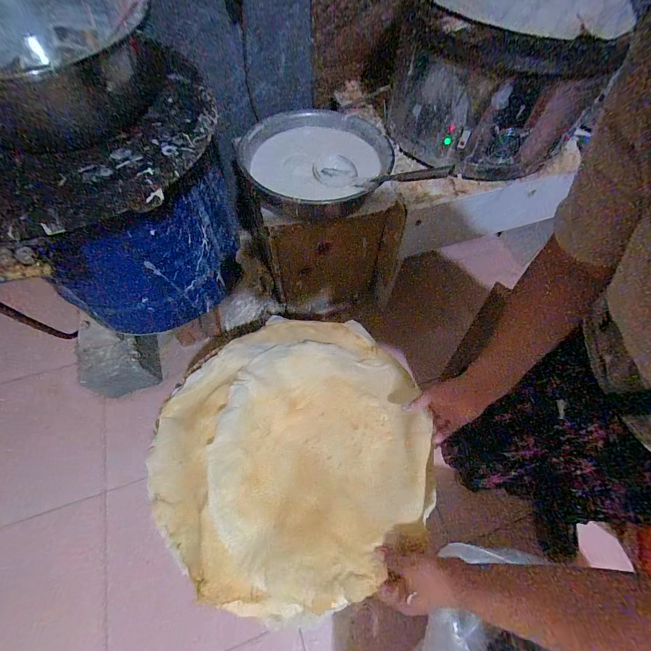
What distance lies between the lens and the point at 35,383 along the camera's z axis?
40.66 inches

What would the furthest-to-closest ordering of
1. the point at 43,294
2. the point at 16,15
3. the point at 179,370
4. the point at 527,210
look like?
the point at 179,370 → the point at 527,210 → the point at 43,294 → the point at 16,15

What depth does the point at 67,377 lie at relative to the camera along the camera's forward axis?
109.9cm

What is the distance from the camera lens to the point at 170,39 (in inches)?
24.52

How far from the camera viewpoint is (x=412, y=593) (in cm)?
39.0

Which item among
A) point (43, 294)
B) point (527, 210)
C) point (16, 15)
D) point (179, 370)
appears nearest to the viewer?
point (16, 15)

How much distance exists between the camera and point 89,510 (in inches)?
39.38

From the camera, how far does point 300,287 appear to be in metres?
1.079

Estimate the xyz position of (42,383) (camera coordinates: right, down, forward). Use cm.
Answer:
(-96.3, 19.8, 104.4)

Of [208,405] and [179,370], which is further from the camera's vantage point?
[179,370]

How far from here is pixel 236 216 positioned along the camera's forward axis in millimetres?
879

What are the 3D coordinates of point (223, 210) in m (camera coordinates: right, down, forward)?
(-0.276, -0.311, 0.827)

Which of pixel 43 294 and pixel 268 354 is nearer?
pixel 268 354

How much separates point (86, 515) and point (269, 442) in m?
0.878

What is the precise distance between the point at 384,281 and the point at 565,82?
2.196 feet

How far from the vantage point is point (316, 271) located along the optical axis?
40.32 inches

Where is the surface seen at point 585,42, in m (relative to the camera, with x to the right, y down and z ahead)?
(0.513, -0.560, 0.606)

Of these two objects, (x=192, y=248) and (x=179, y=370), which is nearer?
(x=192, y=248)

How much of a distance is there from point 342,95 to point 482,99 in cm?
48.0

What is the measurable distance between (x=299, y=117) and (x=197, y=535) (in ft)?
3.146

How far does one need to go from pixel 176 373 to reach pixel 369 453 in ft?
3.121

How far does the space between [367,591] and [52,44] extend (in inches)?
42.96

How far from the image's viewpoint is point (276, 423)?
606mm
